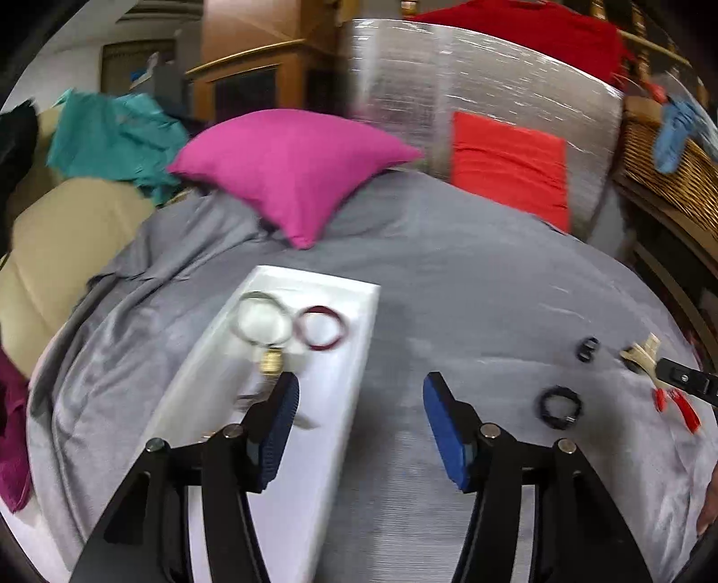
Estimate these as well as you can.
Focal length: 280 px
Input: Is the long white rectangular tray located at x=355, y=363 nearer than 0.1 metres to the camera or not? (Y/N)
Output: N.
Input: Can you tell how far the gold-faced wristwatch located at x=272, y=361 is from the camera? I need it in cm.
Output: Depth: 23.3 centimetres.
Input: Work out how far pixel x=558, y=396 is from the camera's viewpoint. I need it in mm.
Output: It's roughly 226 millimetres from the lens.
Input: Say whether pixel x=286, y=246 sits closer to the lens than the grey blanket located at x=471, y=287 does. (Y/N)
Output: N.
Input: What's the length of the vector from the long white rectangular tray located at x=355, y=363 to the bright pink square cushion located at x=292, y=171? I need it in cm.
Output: Just about 29.9 centimetres.
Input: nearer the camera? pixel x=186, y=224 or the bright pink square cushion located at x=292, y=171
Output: The bright pink square cushion located at x=292, y=171 is nearer the lens.
